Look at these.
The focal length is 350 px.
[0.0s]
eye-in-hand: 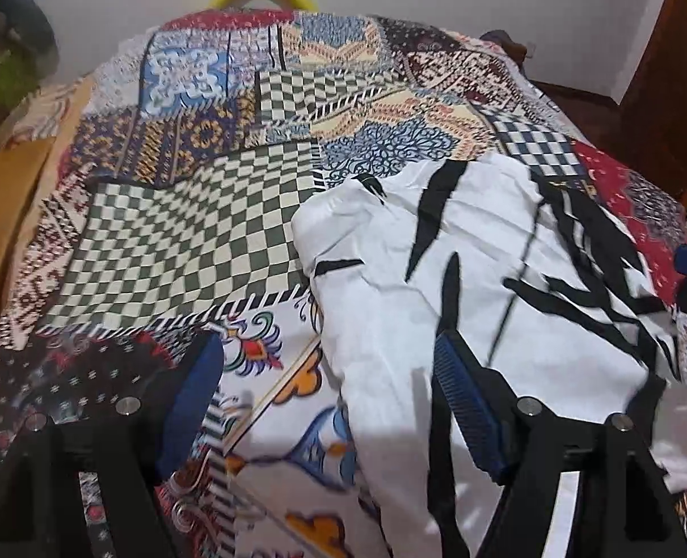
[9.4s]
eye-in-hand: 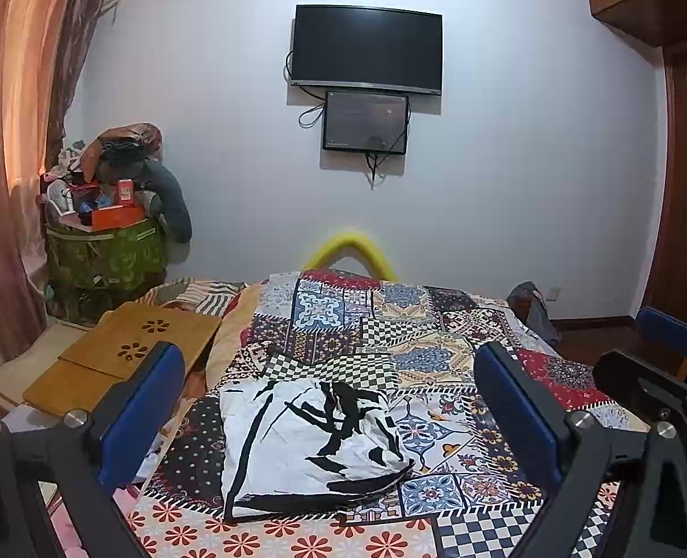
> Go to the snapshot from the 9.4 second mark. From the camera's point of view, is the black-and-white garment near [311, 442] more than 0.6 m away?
No.
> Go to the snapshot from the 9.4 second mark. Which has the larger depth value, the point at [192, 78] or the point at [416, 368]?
The point at [192, 78].
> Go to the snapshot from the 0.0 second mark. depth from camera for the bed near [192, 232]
0.285 m.
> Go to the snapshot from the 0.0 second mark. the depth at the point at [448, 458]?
0.132 m.
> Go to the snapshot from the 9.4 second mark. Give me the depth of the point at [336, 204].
1.695 m.
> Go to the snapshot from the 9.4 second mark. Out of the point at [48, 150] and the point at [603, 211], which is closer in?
The point at [48, 150].
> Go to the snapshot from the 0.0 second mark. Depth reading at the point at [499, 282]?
0.166 m.
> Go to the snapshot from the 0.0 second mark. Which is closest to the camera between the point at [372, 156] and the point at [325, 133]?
The point at [372, 156].
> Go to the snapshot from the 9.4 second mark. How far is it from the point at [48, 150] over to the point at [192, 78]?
0.919 m.
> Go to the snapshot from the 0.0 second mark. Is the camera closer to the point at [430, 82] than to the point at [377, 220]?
No.
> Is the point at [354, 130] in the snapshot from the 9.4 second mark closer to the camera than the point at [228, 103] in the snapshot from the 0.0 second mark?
No.
